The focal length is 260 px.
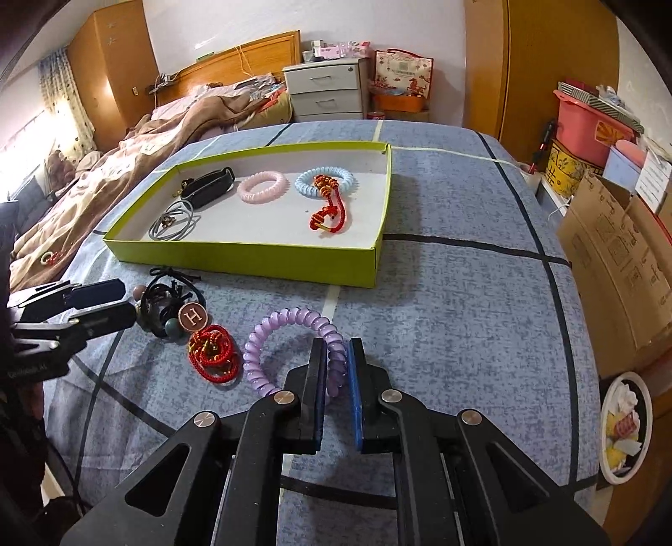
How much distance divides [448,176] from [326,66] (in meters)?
1.205

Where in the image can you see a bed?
[126,143]

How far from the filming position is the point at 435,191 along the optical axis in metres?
0.215

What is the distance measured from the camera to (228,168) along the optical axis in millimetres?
255

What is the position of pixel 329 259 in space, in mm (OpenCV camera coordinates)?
(-3, -12, 140)

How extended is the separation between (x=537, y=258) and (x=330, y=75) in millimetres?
1315

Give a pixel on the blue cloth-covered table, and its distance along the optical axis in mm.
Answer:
(463,295), 143 mm

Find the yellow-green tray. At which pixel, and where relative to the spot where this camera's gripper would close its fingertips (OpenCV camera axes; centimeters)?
(251, 255), offset (-5.1, -5.3, 2.2)

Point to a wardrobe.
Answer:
[534,63]

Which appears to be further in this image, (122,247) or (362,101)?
(362,101)

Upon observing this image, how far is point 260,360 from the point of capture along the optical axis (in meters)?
0.133

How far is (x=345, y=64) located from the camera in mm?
925

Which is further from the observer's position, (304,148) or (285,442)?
(304,148)

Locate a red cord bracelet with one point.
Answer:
(211,355)

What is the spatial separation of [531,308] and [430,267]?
7.5 cm

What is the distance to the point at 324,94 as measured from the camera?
1.082m

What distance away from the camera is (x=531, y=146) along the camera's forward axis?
0.688 m

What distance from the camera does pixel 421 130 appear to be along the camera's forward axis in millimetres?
314

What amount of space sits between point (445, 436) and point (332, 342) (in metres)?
0.074

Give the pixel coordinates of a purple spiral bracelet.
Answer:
(273, 344)

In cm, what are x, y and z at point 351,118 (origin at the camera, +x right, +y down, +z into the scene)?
(9.2, -86.7, 117.6)

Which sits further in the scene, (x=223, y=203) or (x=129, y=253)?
(x=223, y=203)

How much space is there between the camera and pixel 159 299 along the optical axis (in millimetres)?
158
